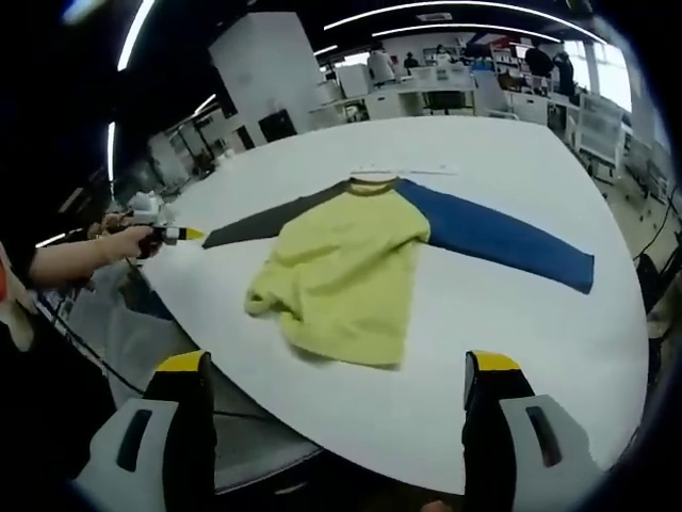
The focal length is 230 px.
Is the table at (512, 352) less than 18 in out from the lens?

Yes

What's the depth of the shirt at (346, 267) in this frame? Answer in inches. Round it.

13 in

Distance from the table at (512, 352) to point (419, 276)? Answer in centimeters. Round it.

17 cm

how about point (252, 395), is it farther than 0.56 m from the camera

No

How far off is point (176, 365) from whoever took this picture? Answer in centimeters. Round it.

7 cm

